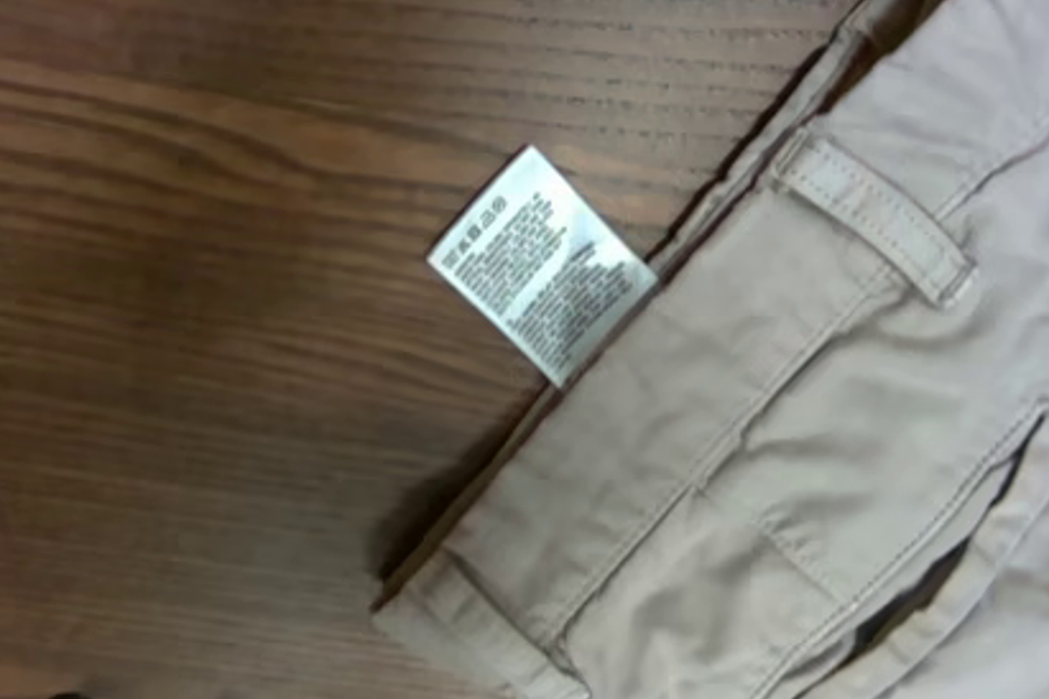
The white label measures 47 mm across.
